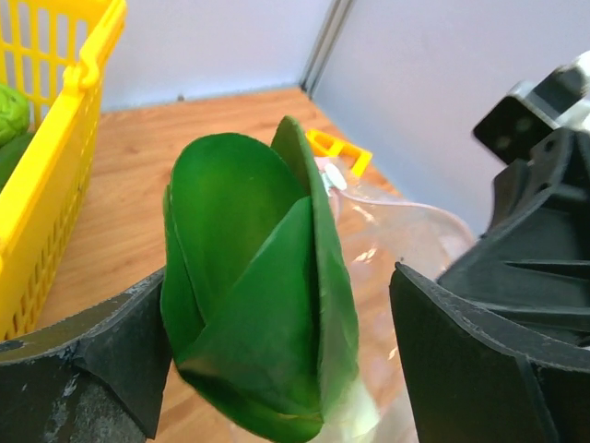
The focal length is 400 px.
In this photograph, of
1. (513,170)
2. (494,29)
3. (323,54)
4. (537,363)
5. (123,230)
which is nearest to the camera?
(537,363)

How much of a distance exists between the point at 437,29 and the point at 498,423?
71.6 cm

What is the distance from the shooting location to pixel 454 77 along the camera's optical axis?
26.20 inches

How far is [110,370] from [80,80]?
0.793 feet

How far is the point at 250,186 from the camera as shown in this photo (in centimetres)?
13.1

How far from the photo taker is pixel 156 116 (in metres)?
0.635

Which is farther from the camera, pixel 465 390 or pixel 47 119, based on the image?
pixel 47 119

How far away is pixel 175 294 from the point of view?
0.111 metres

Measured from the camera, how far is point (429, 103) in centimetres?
71.4

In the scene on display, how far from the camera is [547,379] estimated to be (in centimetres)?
6.1

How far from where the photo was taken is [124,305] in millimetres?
98

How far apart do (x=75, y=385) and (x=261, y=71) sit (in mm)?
784

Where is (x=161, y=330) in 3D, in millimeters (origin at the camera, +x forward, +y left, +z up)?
(120, 40, -33)

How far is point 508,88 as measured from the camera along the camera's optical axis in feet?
2.010

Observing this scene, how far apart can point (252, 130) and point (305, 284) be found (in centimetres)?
61.8

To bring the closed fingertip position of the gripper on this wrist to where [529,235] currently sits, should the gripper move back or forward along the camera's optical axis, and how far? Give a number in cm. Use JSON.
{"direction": "forward", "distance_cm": 3.2}

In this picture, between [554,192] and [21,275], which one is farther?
[21,275]

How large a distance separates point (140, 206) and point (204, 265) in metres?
0.436

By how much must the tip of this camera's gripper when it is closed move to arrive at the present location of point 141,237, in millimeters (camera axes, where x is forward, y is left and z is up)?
(338, 186, -1)

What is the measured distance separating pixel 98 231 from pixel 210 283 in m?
0.412

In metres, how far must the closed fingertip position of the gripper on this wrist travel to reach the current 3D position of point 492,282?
0.087

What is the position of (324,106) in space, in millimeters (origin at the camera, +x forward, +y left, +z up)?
(895, -65, 257)

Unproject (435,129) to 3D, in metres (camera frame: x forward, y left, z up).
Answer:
(0.719, -0.253, 0.165)

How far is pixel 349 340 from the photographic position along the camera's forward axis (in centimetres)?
12.4

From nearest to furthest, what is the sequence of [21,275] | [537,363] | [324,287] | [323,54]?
[537,363] < [324,287] < [21,275] < [323,54]

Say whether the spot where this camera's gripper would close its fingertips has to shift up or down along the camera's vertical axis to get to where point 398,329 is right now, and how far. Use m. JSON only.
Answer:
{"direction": "down", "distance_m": 0.019}

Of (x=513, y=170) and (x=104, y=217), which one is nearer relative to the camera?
(x=513, y=170)
